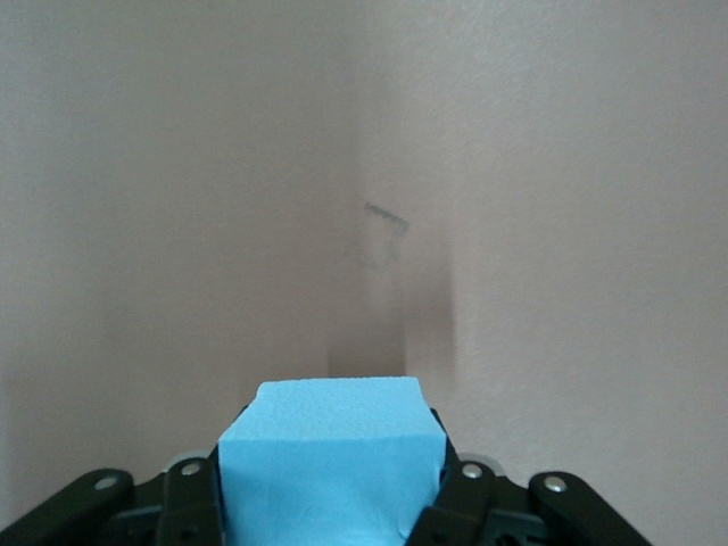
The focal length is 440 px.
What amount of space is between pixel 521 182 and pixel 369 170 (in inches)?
2.45

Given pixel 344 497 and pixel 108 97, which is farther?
pixel 108 97

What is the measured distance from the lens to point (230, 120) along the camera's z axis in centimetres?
18.5

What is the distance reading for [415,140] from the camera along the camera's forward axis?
0.181 m

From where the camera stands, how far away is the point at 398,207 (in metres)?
0.182

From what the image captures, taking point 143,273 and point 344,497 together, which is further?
point 143,273

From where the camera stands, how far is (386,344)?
0.184m

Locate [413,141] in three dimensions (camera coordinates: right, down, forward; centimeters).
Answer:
(1.9, -5.6, 18.1)

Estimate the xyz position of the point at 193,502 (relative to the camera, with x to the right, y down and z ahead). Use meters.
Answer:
(-0.037, 0.048, 0.094)

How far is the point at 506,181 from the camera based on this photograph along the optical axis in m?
0.179

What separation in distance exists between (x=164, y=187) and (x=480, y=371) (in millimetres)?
155

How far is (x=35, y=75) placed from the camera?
190 mm

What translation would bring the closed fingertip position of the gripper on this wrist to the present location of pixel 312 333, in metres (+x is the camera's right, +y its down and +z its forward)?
(-0.013, -0.039, 0.022)

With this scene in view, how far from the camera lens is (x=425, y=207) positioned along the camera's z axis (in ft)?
0.595

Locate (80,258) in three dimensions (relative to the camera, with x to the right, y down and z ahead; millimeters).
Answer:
(-126, -8, 191)

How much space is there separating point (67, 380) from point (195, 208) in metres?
0.096

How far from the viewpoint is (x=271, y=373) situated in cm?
18.8

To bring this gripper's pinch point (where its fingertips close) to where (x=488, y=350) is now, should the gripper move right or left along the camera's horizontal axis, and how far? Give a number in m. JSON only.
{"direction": "right", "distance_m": 0.060}

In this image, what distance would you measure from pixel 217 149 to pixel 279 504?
0.459ft

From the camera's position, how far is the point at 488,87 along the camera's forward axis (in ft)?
0.585

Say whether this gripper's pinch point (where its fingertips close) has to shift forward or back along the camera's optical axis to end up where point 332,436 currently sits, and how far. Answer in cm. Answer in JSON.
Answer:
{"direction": "back", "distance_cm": 4.6}

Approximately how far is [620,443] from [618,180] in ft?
0.352

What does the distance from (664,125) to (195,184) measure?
0.636 feet

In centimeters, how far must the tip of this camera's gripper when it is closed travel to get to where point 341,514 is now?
4.8
